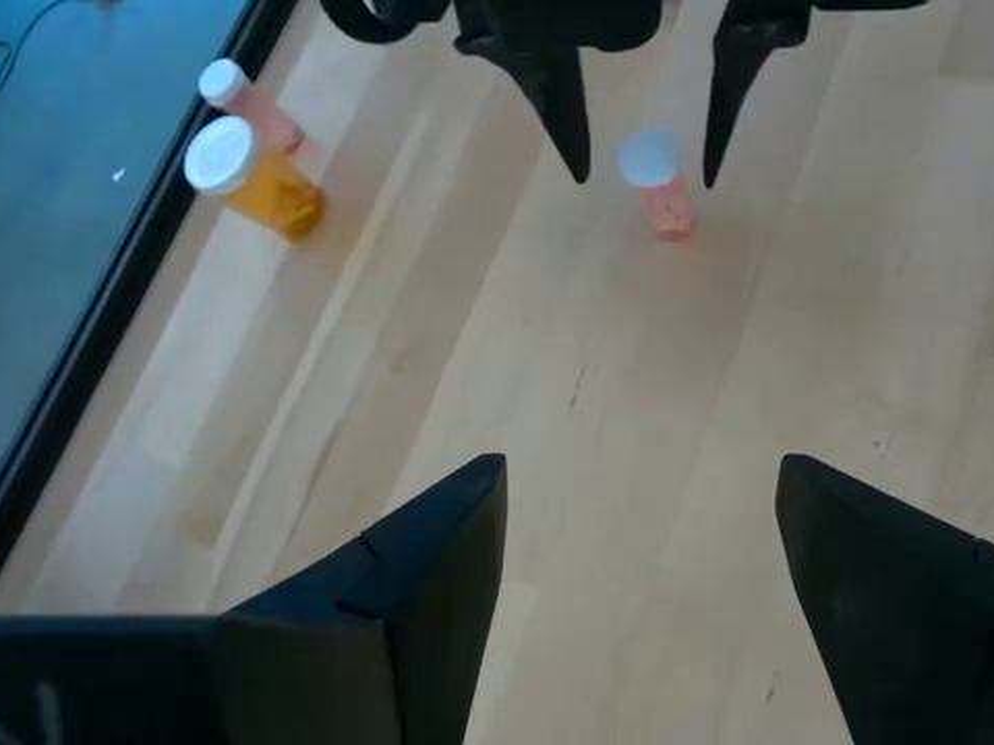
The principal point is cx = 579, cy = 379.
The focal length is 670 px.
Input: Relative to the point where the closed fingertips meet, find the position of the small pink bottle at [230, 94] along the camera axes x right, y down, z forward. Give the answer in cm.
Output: (-21.2, -18.4, 27.5)
